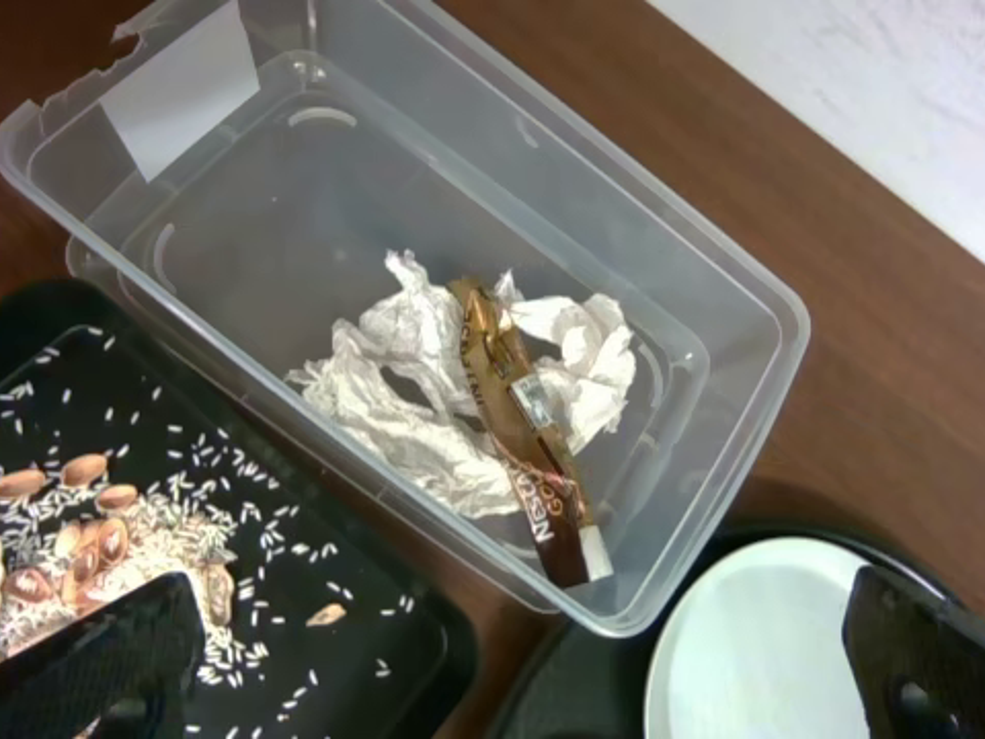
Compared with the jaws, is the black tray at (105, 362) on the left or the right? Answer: left
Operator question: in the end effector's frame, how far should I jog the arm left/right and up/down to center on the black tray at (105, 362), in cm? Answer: 21.1 centimeters to the left and 6.9 centimeters down
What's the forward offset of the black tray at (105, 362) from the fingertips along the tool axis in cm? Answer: 22.7 centimeters
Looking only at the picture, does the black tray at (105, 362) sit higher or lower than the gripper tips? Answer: higher
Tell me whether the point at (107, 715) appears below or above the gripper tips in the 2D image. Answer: below
